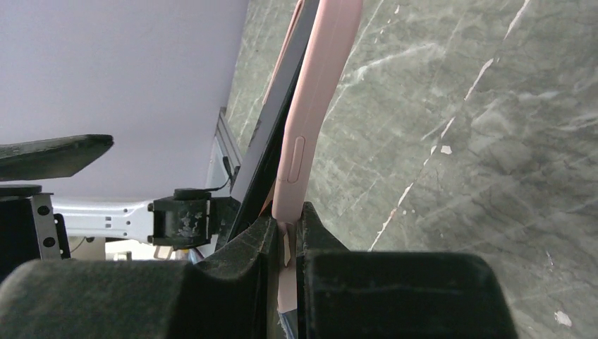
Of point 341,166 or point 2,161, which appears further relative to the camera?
point 341,166

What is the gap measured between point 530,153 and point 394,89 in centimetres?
11.7

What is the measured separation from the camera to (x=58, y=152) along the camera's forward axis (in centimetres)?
14.2

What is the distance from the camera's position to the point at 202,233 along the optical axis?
0.456 m

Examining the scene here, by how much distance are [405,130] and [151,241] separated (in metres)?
0.378

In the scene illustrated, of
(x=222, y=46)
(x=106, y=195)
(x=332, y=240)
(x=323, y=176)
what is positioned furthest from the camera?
(x=106, y=195)

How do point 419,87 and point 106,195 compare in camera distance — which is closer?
point 419,87

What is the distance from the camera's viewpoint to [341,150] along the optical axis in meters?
0.319

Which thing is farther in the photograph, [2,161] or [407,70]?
[407,70]

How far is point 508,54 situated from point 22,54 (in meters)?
0.694

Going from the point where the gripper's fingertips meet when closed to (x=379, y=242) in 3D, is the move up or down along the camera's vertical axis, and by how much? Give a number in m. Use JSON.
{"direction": "down", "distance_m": 0.047}

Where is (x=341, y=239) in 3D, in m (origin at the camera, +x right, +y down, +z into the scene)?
(0.038, 0.073, 0.316)

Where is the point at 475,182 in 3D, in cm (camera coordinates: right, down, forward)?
(11.0, 0.9, 19.6)

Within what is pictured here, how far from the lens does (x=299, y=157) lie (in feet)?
0.338

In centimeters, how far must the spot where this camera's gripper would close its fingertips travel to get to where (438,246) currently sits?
12.8

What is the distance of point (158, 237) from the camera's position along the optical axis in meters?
0.434

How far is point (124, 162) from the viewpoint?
27.46 inches

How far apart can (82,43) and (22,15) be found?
0.078 m

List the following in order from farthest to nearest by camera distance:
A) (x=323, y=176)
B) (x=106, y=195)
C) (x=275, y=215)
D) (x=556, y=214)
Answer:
(x=106, y=195)
(x=323, y=176)
(x=556, y=214)
(x=275, y=215)

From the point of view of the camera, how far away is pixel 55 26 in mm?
504

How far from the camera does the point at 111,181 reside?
714mm

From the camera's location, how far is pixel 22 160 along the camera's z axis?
0.457 feet

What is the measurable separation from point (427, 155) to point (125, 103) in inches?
24.26

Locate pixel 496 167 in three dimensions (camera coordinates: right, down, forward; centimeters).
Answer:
(11.7, -0.1, 18.5)

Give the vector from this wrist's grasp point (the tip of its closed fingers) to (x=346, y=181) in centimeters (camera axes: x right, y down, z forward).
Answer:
(4.8, -0.5, 16.1)

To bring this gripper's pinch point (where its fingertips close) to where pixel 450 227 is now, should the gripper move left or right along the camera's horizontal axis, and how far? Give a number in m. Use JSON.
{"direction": "right", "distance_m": 0.106}

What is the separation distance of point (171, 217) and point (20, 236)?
0.259 metres
